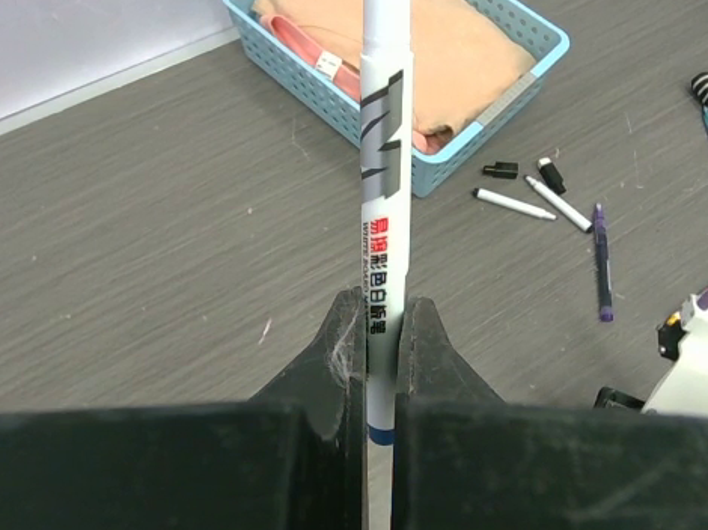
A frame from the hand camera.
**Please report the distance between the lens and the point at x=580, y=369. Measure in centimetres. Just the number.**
50

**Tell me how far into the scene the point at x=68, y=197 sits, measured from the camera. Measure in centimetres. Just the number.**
59

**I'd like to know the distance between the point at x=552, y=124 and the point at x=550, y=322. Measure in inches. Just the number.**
9

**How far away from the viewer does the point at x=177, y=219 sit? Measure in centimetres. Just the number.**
57

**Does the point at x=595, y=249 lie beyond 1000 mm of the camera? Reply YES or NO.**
NO.

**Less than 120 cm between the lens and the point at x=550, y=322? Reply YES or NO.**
YES.

